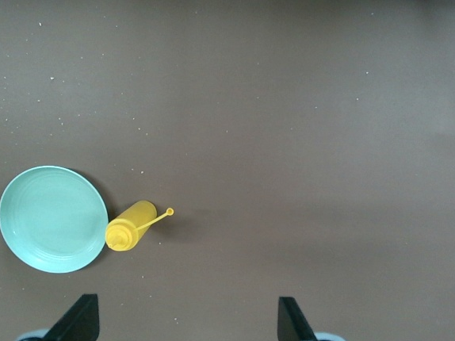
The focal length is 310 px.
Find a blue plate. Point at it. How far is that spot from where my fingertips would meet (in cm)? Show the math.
Where the fingertips would meet: pixel (191, 303), depth ≈ 16.4 cm
Blue plate: pixel (53, 220), depth ≈ 56.6 cm
Forward = object depth - fingertip depth = 56.6 - 16.4 = 40.2 cm
Right of the fingertips ≈ -28.2 cm
Down from the fingertips ≈ -0.7 cm
Straight-line distance = √(forward² + right² + down²) = √(40.2² + (-28.2)² + (-0.7)²) = 49.1 cm
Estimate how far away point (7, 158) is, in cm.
55.4
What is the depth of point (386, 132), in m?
0.536
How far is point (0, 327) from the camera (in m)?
0.611
